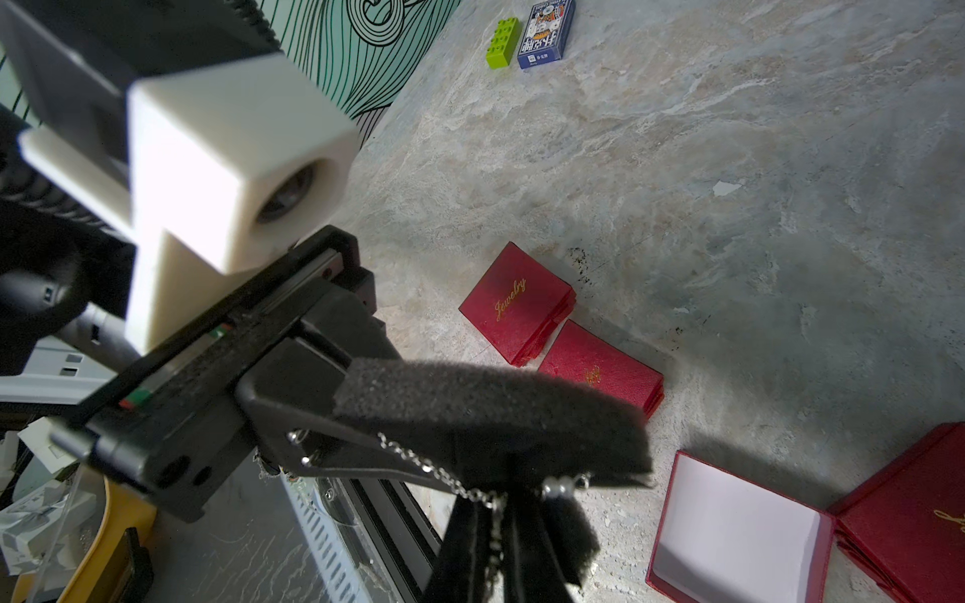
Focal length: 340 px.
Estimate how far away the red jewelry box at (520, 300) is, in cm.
30.7
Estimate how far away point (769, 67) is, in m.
0.324
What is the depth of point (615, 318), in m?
0.309
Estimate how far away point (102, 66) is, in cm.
5.5
